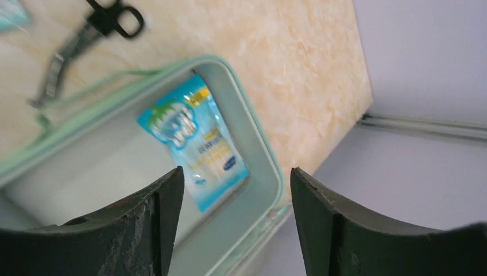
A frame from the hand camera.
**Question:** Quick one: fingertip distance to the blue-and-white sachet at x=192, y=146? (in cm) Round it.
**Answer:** Roughly 18 cm.

